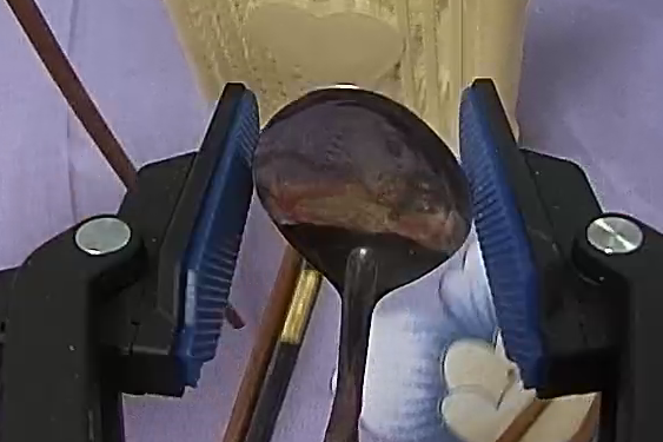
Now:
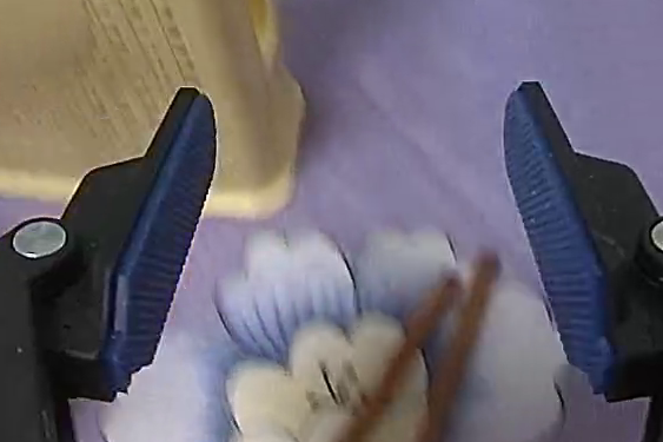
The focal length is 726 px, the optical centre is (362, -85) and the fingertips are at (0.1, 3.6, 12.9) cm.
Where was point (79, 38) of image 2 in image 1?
[389, 65]
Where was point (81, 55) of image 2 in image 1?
[384, 79]
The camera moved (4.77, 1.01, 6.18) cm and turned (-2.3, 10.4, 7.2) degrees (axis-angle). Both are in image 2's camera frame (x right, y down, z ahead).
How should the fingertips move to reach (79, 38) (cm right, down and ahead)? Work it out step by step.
Same point in image 1: (389, 65)
Lens distortion: too large to triangulate
Depth ≈ 18.8 cm
Right of the camera ≈ -7.8 cm
Down from the camera ≈ 3.4 cm
Offset = (right, down, depth) − fingertips = (-7.8, 3.4, 18.8) − (0.1, 3.6, 12.9) = (-7.9, -0.2, 5.9) cm
Would the fingertips close on that exact spot? no
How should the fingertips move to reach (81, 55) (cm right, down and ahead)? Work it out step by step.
Same point in image 1: (384, 79)
Lens distortion: too large to triangulate
Depth ≈ 19.3 cm
Right of the camera ≈ -8.0 cm
Down from the camera ≈ 4.0 cm
Offset = (right, down, depth) − fingertips = (-8.0, 4.0, 19.3) − (0.1, 3.6, 12.9) = (-8.1, 0.4, 6.4) cm
Would the fingertips close on that exact spot? no
